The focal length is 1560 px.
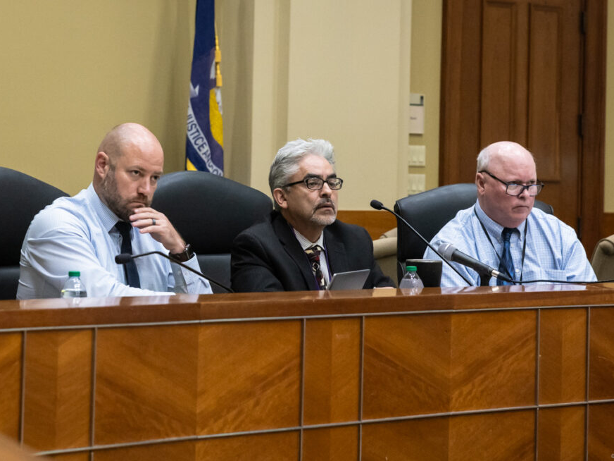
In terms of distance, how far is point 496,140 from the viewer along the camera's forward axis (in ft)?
33.0

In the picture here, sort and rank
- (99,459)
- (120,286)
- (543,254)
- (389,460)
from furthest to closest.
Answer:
(543,254), (120,286), (389,460), (99,459)

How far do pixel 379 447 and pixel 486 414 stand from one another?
0.98 feet

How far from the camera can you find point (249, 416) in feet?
8.76

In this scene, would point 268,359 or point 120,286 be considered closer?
point 268,359

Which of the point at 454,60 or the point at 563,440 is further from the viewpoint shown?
the point at 454,60

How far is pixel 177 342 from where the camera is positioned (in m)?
2.57

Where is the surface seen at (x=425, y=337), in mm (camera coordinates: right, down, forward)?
(229, 206, 3009)

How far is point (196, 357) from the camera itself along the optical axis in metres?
2.58

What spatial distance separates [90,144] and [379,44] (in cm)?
171

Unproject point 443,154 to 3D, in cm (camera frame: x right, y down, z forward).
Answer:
(86, -48, 985)

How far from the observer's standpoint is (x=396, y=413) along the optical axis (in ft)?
9.64

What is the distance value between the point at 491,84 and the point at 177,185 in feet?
16.5

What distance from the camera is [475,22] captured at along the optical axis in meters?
10.0

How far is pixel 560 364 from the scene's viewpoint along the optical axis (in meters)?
3.23

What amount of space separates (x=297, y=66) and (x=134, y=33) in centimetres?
90

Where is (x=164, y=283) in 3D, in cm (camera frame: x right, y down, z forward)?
(-45, 16, 490)

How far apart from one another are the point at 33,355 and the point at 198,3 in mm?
5965

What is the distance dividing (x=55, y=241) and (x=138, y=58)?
4.16 meters

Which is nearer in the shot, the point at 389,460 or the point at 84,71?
the point at 389,460

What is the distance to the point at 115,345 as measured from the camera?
247cm

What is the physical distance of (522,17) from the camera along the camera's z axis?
10.2m

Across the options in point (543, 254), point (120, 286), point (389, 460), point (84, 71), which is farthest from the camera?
point (84, 71)
